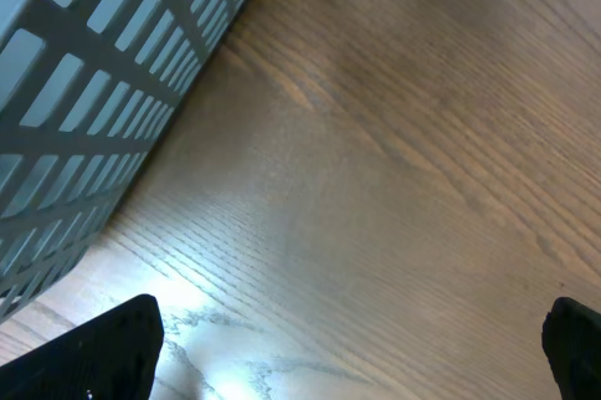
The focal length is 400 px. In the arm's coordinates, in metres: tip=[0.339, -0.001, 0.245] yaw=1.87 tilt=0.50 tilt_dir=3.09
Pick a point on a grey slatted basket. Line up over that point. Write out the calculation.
Grey slatted basket: at (72, 95)
Going straight down, the gripper lands at: (293, 218)
Error right in the image ≈ -0.089 m
Error up in the image ≈ 0.062 m
Image right, in the arm's axes = (cos(yaw), sin(yaw)) = (cos(1.87), sin(1.87)) = (-0.295, 0.956)
Image up, in the arm's axes = (-sin(yaw), cos(yaw)) = (-0.956, -0.295)
Move = error right * image right + error up * image up = -0.089 * (-0.295, 0.956) + 0.062 * (-0.956, -0.295) = (-0.033, -0.103) m
Target = tip + move = (0.339, -0.001) + (-0.033, -0.103) = (0.306, -0.104) m
Distance to move = sqrt((-0.033)^2 + (-0.103)^2) = 0.108 m
Lined up before the move (within 0.02 m)? 0.108 >= 0.02, so no
